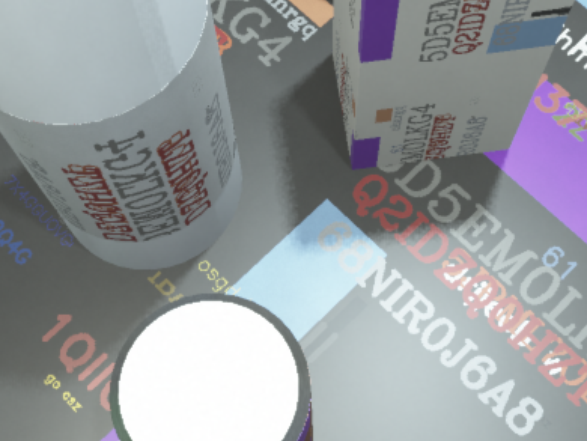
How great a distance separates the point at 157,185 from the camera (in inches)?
14.78

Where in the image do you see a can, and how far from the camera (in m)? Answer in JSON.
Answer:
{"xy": [215, 402], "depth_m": 0.317}

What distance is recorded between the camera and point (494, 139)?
46.3 cm

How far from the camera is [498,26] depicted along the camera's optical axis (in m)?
0.366

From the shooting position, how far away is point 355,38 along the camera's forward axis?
382mm

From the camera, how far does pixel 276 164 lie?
478mm

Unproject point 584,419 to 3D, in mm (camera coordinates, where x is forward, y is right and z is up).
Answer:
(432, 128, -88)

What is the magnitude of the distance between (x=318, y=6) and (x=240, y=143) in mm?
85

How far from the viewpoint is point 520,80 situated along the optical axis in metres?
0.409

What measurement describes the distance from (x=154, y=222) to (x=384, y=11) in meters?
0.130

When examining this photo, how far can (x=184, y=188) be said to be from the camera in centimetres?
39.2

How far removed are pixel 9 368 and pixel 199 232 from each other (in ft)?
0.348

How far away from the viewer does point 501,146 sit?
1.551ft

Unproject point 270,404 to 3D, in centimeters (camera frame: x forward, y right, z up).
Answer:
(31.6, -0.8, -5.9)

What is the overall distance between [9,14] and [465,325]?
26.5cm
